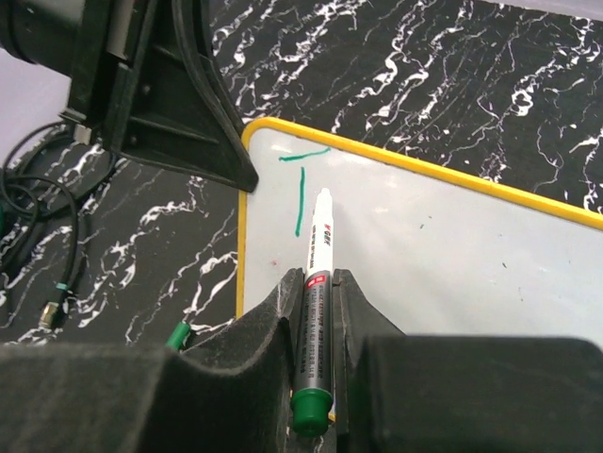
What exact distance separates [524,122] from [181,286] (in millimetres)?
409

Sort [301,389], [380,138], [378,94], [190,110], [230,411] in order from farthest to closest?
[378,94] > [380,138] > [190,110] > [301,389] > [230,411]

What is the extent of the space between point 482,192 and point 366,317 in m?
0.122

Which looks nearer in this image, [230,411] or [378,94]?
[230,411]

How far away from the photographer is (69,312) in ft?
1.427

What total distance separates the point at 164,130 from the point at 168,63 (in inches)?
1.37

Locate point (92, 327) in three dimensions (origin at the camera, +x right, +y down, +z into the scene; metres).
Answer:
(-0.205, 0.100, 0.419)

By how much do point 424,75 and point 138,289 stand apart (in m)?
0.416

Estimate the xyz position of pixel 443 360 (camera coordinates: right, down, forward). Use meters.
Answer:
(0.011, 0.011, 0.032)

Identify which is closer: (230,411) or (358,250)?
(230,411)

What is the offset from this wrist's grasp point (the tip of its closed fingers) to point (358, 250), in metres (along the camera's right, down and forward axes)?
(0.027, -0.006, 0.084)

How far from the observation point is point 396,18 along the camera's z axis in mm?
578

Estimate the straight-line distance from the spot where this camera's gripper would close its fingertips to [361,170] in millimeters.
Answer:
87

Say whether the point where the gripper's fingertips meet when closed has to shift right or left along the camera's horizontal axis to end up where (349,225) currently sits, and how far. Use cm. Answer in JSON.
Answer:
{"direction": "right", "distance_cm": 2.1}

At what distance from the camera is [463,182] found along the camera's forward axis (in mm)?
189

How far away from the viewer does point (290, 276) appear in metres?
0.135

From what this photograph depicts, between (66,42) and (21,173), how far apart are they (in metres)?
0.427

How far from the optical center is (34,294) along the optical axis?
0.456 meters

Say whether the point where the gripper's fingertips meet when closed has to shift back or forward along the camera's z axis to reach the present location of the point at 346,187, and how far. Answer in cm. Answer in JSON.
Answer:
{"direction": "forward", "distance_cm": 7.4}

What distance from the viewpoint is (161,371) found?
37 mm

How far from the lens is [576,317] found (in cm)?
18.1

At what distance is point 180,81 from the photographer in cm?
21.9

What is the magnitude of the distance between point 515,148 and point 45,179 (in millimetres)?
557

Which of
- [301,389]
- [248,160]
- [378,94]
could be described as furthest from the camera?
[378,94]

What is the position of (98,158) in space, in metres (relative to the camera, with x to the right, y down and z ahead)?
(-0.259, -0.088, 0.549)

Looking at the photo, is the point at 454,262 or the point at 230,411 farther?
the point at 454,262

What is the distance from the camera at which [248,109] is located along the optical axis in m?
0.538
